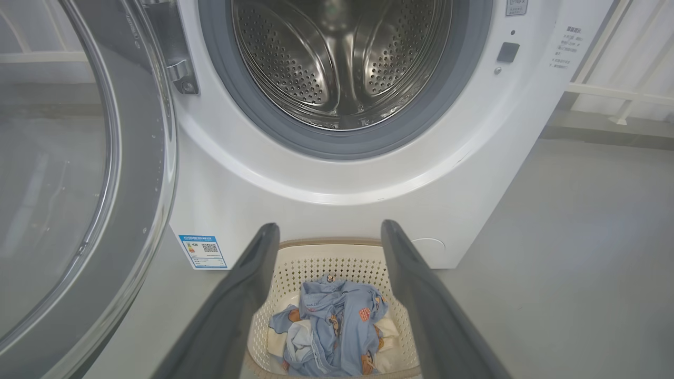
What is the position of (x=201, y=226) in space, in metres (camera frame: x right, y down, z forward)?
(-0.225, 0.071, 0.434)

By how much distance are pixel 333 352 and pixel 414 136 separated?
333mm

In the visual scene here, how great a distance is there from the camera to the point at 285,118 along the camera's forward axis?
1.189 feet

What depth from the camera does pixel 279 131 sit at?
0.350 m

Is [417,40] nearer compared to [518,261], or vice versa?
[417,40]

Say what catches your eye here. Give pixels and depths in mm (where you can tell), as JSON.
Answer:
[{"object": "clothes", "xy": [337, 321], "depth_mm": 396}, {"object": "door", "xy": [79, 173]}]

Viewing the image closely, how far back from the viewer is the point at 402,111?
361 millimetres

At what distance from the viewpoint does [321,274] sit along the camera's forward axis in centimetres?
50.0

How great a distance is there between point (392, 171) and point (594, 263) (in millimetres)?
634

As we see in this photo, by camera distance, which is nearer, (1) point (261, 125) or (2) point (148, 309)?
(1) point (261, 125)

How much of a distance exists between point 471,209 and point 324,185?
257 mm

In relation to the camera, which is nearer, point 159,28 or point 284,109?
point 159,28

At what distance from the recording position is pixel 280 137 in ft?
1.160

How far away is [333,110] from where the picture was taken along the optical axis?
379 millimetres

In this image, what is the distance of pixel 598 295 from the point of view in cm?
54.9

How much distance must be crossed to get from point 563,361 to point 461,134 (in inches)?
17.96

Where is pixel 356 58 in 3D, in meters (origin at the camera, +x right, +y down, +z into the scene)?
(0.028, -0.167, 0.344)

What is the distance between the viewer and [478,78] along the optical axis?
0.319 meters
